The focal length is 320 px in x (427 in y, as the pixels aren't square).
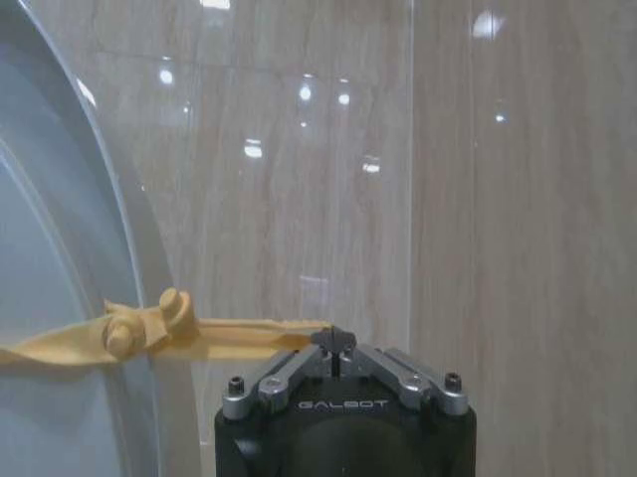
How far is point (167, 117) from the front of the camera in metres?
0.687

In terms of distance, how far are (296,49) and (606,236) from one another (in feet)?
2.103

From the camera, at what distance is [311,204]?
67.7cm

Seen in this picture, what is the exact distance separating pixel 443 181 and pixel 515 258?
21.6cm

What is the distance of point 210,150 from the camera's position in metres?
0.684

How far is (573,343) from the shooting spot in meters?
0.279

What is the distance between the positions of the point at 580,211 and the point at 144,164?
0.721 meters

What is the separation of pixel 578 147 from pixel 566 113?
3.1 cm

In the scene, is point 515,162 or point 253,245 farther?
point 253,245

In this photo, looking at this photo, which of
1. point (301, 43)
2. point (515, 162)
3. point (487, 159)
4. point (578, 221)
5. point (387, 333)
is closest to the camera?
point (578, 221)

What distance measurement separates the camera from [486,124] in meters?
0.437

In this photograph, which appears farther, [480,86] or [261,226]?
[261,226]

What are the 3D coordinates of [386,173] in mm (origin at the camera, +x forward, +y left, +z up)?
(694, -137, 112)

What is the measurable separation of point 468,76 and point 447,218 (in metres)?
0.168

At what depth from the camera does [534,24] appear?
0.348 meters

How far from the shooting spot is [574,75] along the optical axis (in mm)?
291

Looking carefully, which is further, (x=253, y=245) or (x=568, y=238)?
(x=253, y=245)

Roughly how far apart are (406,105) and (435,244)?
26.7 cm

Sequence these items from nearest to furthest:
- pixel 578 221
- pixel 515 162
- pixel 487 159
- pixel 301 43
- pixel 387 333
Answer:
1. pixel 578 221
2. pixel 515 162
3. pixel 487 159
4. pixel 387 333
5. pixel 301 43

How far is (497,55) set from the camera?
0.416 meters

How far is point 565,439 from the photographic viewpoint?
0.284 m

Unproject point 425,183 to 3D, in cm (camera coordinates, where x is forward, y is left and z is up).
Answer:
(63.2, -20.1, 8.8)

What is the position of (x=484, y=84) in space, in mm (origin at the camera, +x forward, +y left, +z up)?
(447, -224, 165)
